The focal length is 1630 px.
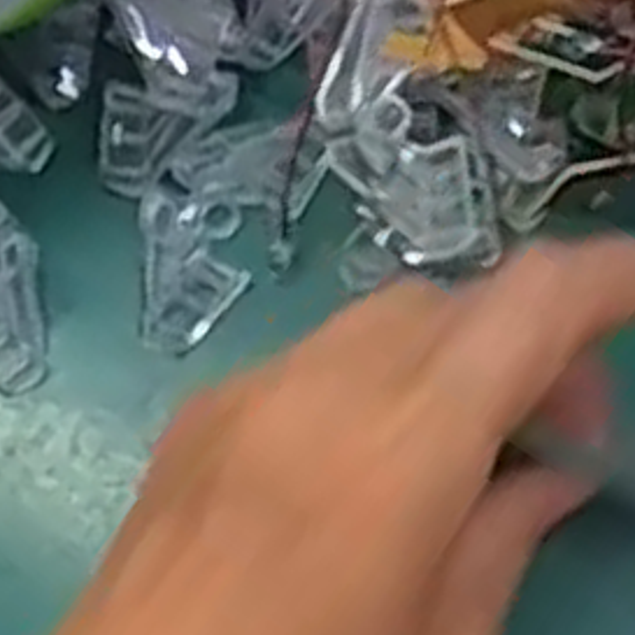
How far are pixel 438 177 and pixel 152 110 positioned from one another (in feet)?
0.231

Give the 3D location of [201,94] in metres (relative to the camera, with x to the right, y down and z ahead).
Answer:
(-0.027, -0.053, 0.390)

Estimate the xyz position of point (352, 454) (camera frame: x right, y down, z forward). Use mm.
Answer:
(6, 23, 271)

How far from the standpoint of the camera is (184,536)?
285 millimetres

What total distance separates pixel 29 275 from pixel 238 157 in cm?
5.6

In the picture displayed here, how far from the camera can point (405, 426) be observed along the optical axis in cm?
26.9

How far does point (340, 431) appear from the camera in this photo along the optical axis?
0.902 feet

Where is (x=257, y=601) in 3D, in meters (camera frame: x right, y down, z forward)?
(-0.010, 0.047, 0.272)

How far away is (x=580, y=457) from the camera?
335 millimetres

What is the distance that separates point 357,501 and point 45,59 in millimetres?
177

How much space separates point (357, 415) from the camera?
0.274 m

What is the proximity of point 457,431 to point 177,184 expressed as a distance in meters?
0.142

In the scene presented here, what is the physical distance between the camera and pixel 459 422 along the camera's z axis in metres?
0.270

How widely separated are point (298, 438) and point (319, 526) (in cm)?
1.6

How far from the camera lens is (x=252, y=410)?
28.6cm

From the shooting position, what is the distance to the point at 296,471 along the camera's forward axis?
0.277 metres

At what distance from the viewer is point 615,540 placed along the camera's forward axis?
1.156ft

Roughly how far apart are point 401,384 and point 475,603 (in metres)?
0.055
